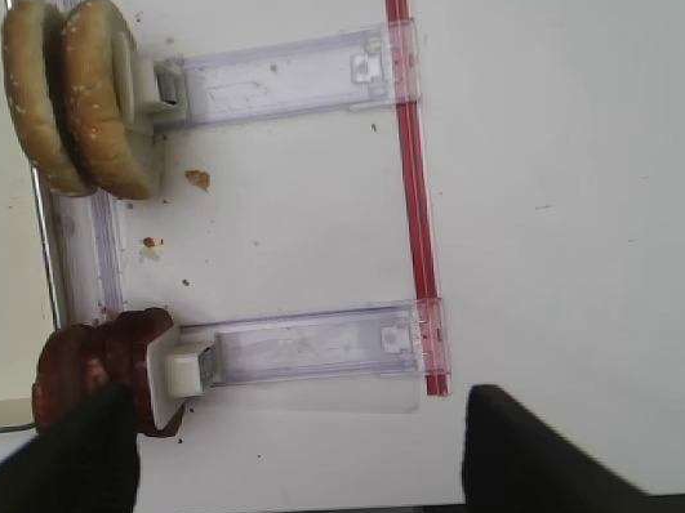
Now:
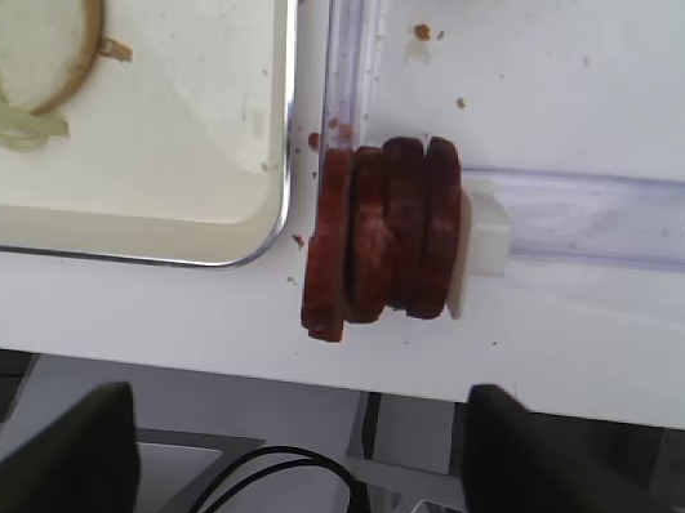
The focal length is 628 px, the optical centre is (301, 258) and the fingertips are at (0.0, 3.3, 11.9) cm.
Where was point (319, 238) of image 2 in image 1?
[45, 385]
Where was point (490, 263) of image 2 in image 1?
[186, 386]
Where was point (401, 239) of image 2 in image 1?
[114, 378]
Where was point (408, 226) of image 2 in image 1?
[118, 368]
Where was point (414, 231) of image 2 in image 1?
[123, 371]
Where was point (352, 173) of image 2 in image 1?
[82, 340]
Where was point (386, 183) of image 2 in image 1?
[104, 343]
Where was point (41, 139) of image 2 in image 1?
out of view
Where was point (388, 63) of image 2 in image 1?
[131, 265]
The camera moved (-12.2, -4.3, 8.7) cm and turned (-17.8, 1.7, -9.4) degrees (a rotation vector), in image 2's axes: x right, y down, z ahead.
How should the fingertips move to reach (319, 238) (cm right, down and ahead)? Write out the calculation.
Same point in image 1: (45, 385)
Lens distortion: small
With the camera's turn undone = (45, 385) rotated by (17.8, -1.7, 9.4) degrees = (23, 144)
Shift in x = 23 - 319 = -296 px
Pixels from centre = 23 - 301 = -278 px
Depth = (focal length · move right - pixels from centre · move ahead) / shift = (628 · (-12.2) - (-278) · 8.7) / (-296) = (-7661.6 - (-2418.6)) / (-296) = -5243 / (-296) = 17.7 cm
Right of the camera = (x - centre x) · depth / focal length = (319 - 301) · 17.7 / 628 = 0.5 cm
Down from the camera = (y - centre y) · depth / focal length = (238 - 258) · 17.7 / 628 = -0.6 cm
Offset = (right, down, depth) - fingertips = (0.5, -0.6, 17.7) - (0.0, 3.3, 11.9) = (0.5, -3.9, 5.8) cm
Would the fingertips close on that exact spot? no
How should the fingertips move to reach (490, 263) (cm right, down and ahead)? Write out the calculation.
Same point in image 1: (186, 386)
Lens distortion: small
With the camera's turn undone = (186, 386) rotated by (17.8, -1.7, 9.4) degrees = (164, 168)
Shift in x = 164 - 490 = -326 px
Pixels from centre = 164 - 301 = -137 px
Depth = (focal length · move right - pixels from centre · move ahead) / shift = (628 · (-12.2) - (-137) · 8.7) / (-326) = (-7661.6 - (-1191.9)) / (-326) = -6469.7 / (-326) = 19.8 cm
Right of the camera = (x - centre x) · depth / focal length = (490 - 301) · 19.8 / 628 = 6.0 cm
Down from the camera = (y - centre y) · depth / focal length = (263 - 258) · 19.8 / 628 = 0.2 cm
Offset = (right, down, depth) - fingertips = (6.0, 0.2, 19.8) - (0.0, 3.3, 11.9) = (6.0, -3.1, 7.9) cm
Would the fingertips close on that exact spot? no
